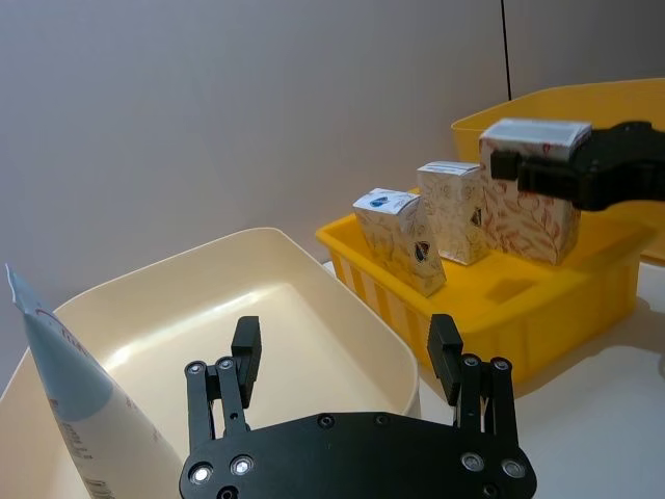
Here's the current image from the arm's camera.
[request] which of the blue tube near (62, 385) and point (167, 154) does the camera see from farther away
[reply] point (167, 154)
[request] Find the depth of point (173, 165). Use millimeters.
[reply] about 429 millimetres
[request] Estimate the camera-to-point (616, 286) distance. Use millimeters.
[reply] about 283 millimetres
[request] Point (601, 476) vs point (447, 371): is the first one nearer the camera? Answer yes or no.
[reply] no
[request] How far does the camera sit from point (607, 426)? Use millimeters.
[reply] about 238 millimetres
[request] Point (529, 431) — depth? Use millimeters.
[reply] about 248 millimetres
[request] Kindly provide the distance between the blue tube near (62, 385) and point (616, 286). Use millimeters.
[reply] about 339 millimetres
